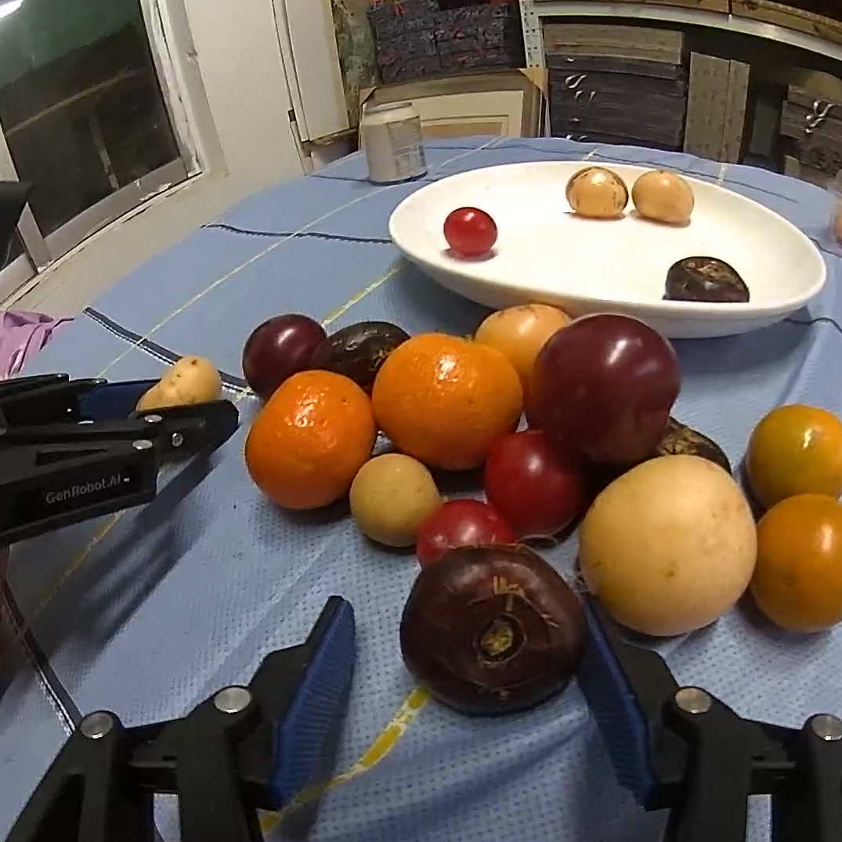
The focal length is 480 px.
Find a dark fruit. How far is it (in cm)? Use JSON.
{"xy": [493, 623], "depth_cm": 9.7}
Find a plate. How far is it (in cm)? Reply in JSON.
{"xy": [554, 256], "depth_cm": 25.9}
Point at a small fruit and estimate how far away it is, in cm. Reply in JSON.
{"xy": [811, 578], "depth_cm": 9.6}
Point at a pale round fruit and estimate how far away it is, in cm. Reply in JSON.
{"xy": [667, 539], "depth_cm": 10.0}
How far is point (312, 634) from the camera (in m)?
0.098
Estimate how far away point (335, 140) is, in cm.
129.2
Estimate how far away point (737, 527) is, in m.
0.100
